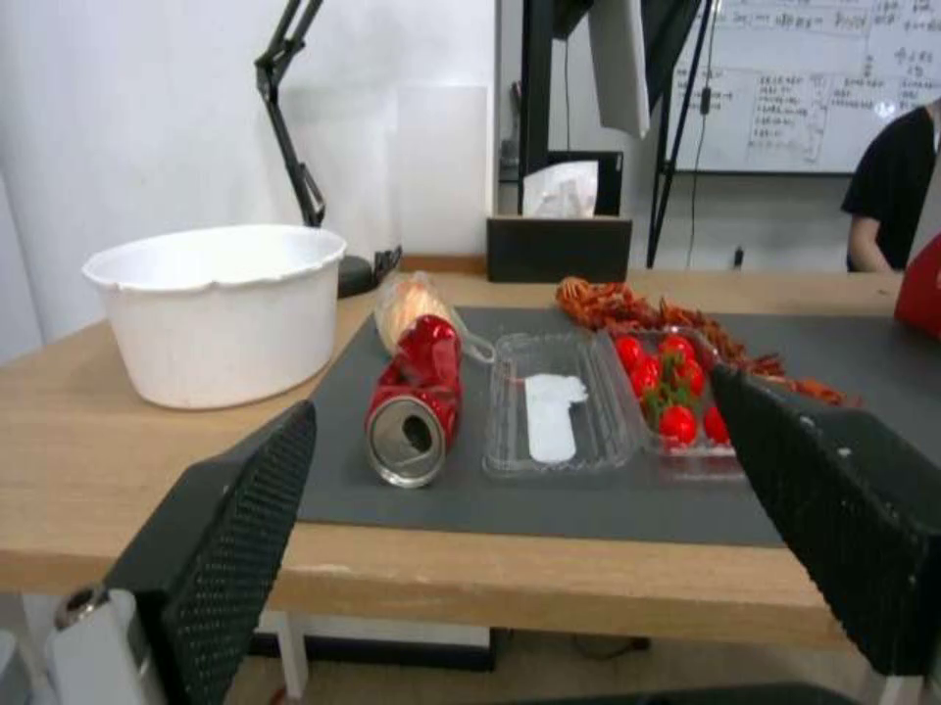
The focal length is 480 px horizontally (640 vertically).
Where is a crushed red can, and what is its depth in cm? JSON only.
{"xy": [413, 414], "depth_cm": 31.4}
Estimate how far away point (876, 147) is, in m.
1.75
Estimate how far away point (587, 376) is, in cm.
44.8
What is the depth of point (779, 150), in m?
2.57
